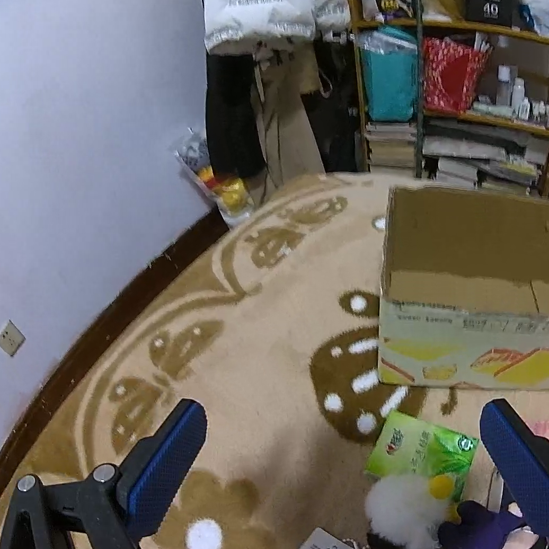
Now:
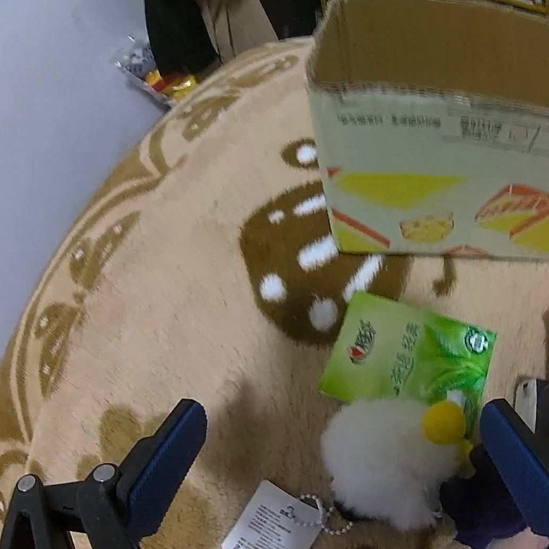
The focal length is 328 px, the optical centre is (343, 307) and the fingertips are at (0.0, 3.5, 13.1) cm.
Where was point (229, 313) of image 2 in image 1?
[300, 415]
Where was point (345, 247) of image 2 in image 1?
[384, 380]
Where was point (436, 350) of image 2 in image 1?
[440, 448]
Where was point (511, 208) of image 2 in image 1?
[493, 360]
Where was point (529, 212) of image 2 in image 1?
[505, 362]
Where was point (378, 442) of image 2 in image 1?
[401, 495]
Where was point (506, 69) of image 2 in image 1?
[507, 237]
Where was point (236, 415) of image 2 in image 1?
[302, 482]
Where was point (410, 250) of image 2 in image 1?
[427, 384]
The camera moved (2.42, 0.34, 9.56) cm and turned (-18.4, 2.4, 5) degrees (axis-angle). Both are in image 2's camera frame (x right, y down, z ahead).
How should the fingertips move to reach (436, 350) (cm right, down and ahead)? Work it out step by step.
In image 1: (440, 448)
Lens distortion: too large to triangulate
Depth by eye ≈ 14.2 cm
Right of the camera ≈ 4.2 cm
Down from the camera ≈ 1.9 cm
From the fingertips = (right, down, depth) - fingertips = (4.2, 1.9, 14.2) - (0.0, 3.5, 13.1) = (4.2, -1.6, 1.1) cm
Is that point where the fingertips would close? maybe
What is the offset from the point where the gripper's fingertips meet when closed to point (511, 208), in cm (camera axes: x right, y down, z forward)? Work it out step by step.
In image 1: (493, 360)
Lens distortion: large, but it has little effect on this depth
Corrected for the turn = (493, 360) rotated by (18.4, -2.4, -5) degrees = (477, 241)
Disparity in x = 477 - 511 = -34 px
Pixels from centre = 477 - 343 = 134 px
Depth = (focal length · move right - pixels from centre · move ahead) / disparity = (328 · 2.42 - 134 · 9.56) / (-34) = (793.76 - 1281.04) / (-34) = -487.28 / (-34) = 14.3 cm
Right of the camera ≈ 8.4 cm
Down from the camera ≈ -5.0 cm
From the fingertips = (right, down, depth) - fingertips = (8.4, -5.0, 14.3) - (0.0, 3.5, 13.1) = (8.4, -8.5, 1.2) cm
Is that point where the fingertips would close? no
